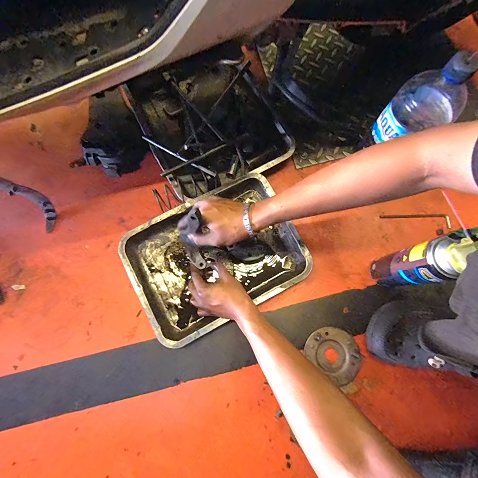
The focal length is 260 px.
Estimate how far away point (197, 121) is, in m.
0.576
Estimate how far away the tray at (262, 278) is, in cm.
55.0
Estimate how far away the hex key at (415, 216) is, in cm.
58.5
